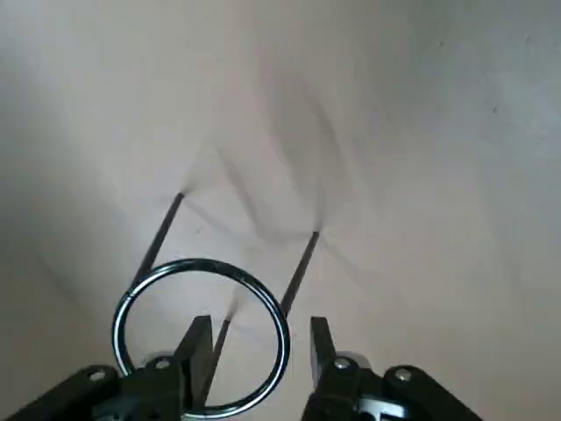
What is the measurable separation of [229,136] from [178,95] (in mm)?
47

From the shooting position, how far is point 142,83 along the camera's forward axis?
24.9 cm

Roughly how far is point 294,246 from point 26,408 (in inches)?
8.06

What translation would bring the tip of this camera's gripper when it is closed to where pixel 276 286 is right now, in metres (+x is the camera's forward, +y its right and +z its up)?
(0.129, 0.004, -0.008)

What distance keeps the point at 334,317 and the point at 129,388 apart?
0.704ft

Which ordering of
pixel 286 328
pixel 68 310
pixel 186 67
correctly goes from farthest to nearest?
pixel 68 310 → pixel 186 67 → pixel 286 328

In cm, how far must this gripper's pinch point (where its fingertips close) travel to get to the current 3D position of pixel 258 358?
16.4

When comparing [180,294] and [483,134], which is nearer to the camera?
[483,134]

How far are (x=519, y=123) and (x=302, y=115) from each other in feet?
0.531

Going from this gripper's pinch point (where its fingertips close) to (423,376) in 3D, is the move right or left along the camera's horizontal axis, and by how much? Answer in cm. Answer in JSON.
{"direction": "right", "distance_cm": 5.0}

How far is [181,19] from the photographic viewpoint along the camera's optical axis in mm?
239

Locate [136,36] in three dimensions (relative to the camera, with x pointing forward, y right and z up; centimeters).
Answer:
(24.1, -10.4, 12.6)

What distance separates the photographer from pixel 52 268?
11.16 inches

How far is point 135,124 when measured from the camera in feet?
0.838

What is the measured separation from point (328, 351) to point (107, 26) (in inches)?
10.24

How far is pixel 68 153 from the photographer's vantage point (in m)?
0.261

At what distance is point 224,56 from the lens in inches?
9.60

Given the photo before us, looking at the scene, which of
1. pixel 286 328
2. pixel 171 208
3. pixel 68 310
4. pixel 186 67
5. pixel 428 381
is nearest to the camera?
pixel 428 381

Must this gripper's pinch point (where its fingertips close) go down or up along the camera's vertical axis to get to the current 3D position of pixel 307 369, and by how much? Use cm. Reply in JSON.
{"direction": "down", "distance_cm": 8.7}

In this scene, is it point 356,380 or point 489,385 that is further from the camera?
point 489,385

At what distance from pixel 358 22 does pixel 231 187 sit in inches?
5.90

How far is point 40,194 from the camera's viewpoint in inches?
10.59

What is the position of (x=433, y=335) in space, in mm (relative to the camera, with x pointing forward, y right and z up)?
(293, 132, -107)

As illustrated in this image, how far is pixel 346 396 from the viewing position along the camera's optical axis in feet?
0.277

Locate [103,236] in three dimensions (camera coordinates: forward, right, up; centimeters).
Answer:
(27.6, -14.5, -2.0)

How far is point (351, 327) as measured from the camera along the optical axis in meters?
0.292

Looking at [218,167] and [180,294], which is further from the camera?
[180,294]
